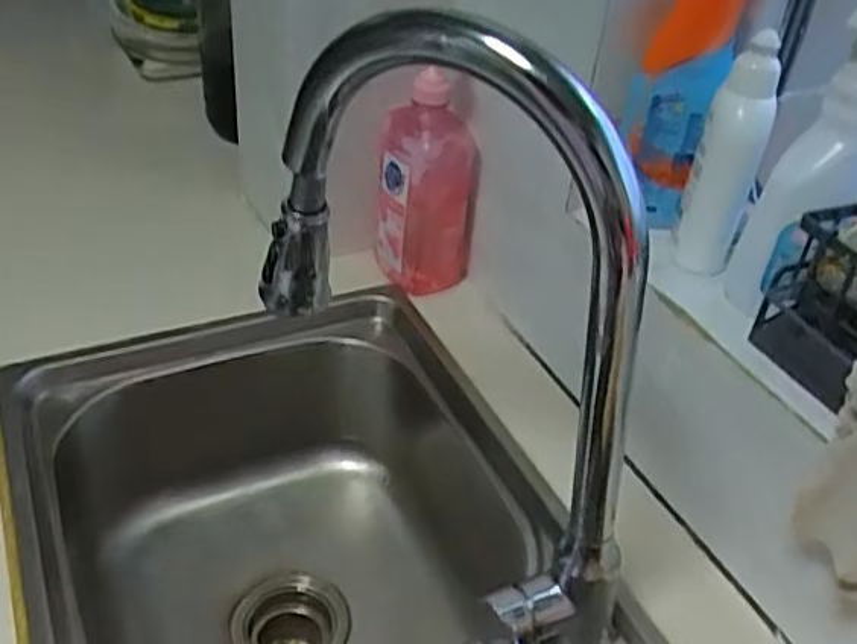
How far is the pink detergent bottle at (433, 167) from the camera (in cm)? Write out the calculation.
Edges: (433, 66), (422, 295)
Actual span ~ 23.7 cm
Span in pixels = sqrt((433 - 422)**2 + (295 - 66)**2) = 229 px
Focal length ~ 860 px
Depth = focal length * actual span / span in pixels = 860 * 23.7 / 229 = 89.0 cm
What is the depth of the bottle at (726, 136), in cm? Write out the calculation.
Edges: (770, 28), (690, 270)
Actual span ~ 19.6 cm
Span in pixels = sqrt((770 - 690)**2 + (270 - 28)**2) = 255 px
Depth = focal length * actual span / span in pixels = 860 * 19.6 / 255 = 66.1 cm
